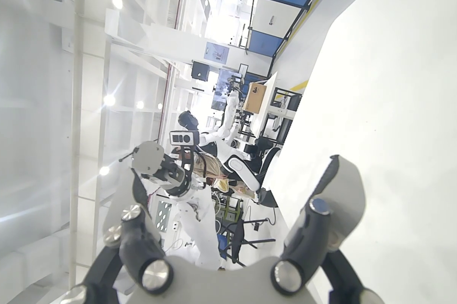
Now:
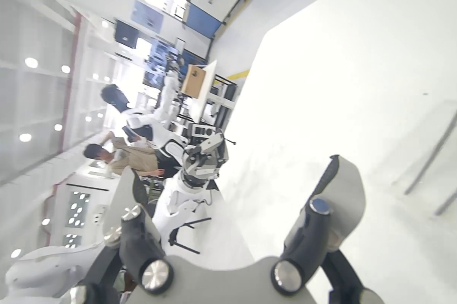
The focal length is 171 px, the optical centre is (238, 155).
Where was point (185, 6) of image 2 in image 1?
[247, 35]
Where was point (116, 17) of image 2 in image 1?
[193, 60]
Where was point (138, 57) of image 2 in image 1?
[209, 87]
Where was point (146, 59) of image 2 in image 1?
[214, 87]
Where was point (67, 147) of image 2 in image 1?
hidden
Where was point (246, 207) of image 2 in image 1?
hidden
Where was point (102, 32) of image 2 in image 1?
[184, 74]
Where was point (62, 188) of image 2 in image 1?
[153, 198]
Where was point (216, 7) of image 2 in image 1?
[277, 26]
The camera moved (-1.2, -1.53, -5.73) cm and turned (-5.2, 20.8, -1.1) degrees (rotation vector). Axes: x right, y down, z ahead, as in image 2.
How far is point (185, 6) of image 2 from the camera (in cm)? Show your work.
Match in image 1: (247, 35)
Lens distortion: small
Corrected for the turn = (247, 35) rotated by (5.2, -20.8, 1.1) degrees = (184, 3)
Parallax in y = 3 - 6 = -3 px, too small to triangulate
Depth ~ 391.1 cm
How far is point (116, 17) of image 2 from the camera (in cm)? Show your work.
Match in image 1: (193, 60)
Lens distortion: small
Corrected for the turn = (193, 60) rotated by (5.2, -20.8, 1.1) degrees = (112, 15)
Parallax in x = 112 - 116 = -4 px, too small to triangulate
Depth ~ 340.0 cm
